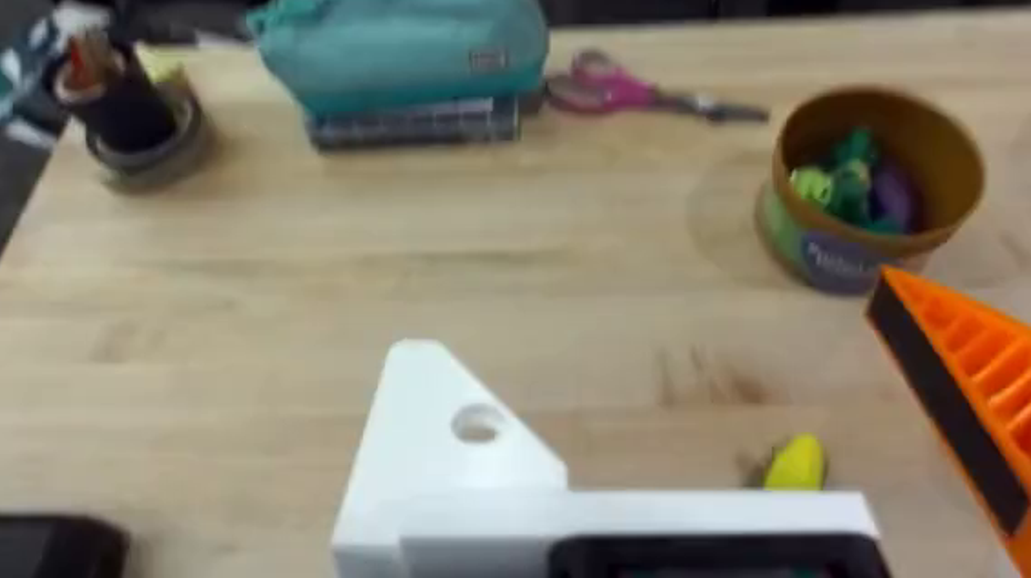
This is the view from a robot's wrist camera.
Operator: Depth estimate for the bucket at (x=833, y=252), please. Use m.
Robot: 0.452 m
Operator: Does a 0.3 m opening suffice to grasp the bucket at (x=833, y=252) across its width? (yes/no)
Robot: yes
